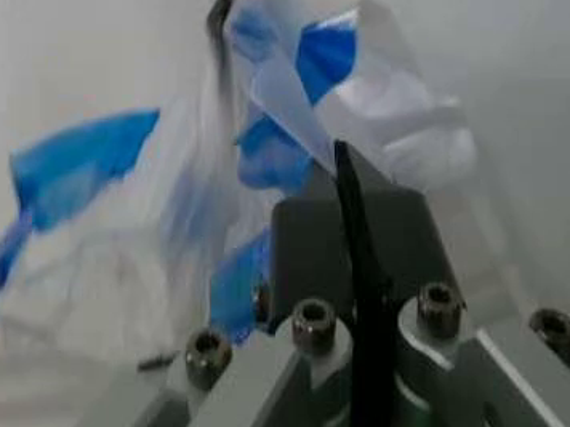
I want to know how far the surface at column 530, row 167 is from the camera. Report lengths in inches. 16.0
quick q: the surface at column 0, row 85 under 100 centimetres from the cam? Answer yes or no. yes
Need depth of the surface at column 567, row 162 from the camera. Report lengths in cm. 39.5
